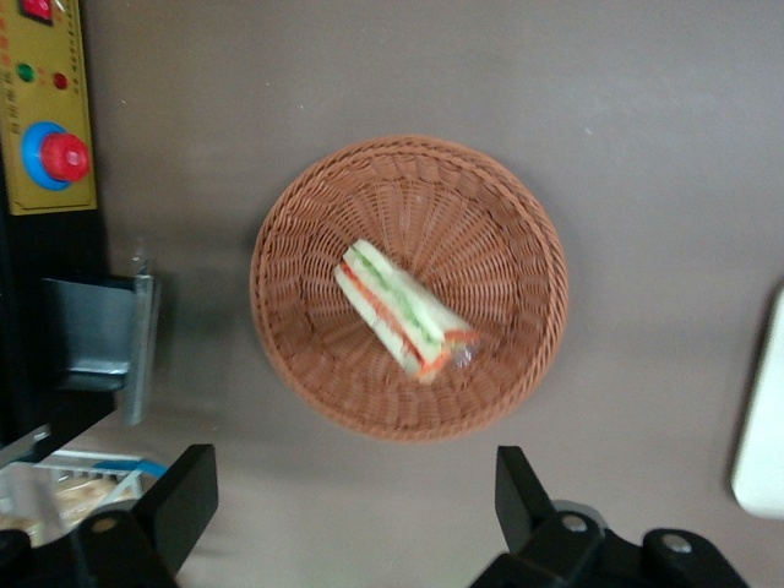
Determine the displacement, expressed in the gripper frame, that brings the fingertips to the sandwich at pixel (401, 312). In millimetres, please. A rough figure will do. right: 18, up: 2 and forward: 240
